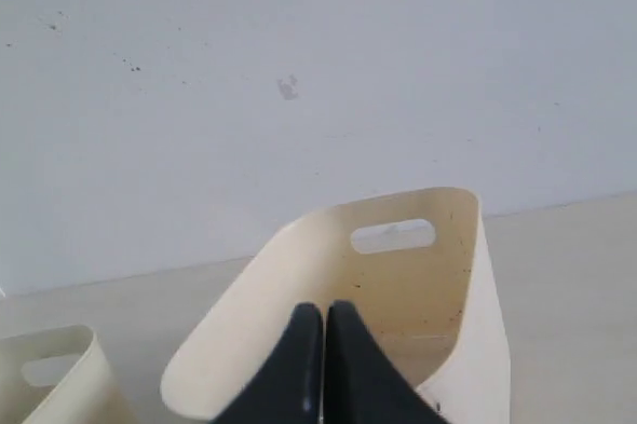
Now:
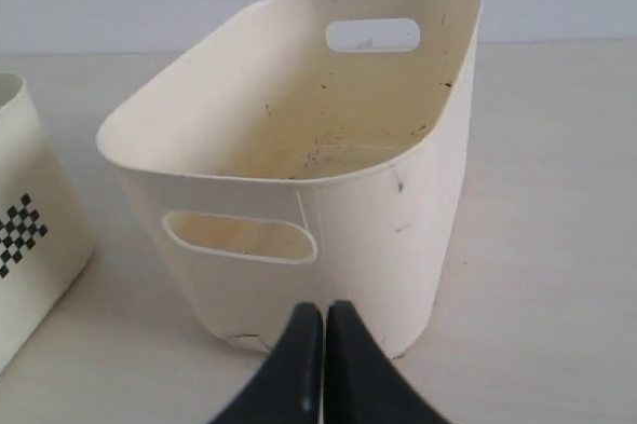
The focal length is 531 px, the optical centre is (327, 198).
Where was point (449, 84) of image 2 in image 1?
[472, 269]
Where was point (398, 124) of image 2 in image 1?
[433, 310]
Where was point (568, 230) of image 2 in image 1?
[623, 403]
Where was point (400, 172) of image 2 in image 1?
[434, 392]
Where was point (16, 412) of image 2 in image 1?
out of view
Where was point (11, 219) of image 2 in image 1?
out of view
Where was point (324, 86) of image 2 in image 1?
[358, 285]
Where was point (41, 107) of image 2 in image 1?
[105, 335]
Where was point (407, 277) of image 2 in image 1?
out of view
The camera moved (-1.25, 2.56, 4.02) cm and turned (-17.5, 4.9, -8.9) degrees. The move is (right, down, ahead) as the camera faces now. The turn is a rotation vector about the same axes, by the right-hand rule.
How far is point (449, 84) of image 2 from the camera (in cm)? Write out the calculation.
Match in image 1: (472, 269)
Lens distortion: small
With the camera's turn undone = (472, 269) rotated by (17.5, -4.9, 8.9) degrees = (424, 124)
Parallax in y = 124 - 84 = 40 px
Pixels from centre = 124 - 198 = -74 px
Depth = (focal length * move down - pixels from centre * move ahead) / parallax = (531 * 2.56 - (-74) * 4.02) / 40 = (1359.36 - (-297.48)) / 40 = 1656.84 / 40 = 41.4 cm
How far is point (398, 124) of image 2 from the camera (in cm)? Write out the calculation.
Match in image 1: (433, 310)
Lens distortion: small
With the camera's turn undone = (433, 310) rotated by (17.5, -4.9, 8.9) degrees = (379, 157)
Parallax in y = 157 - 124 = 33 px
Pixels from centre = 157 - 198 = -41 px
Depth = (focal length * move down - pixels from centre * move ahead) / parallax = (531 * 2.56 - (-41) * 4.02) / 33 = (1359.36 - (-164.82)) / 33 = 1524.18 / 33 = 46.2 cm
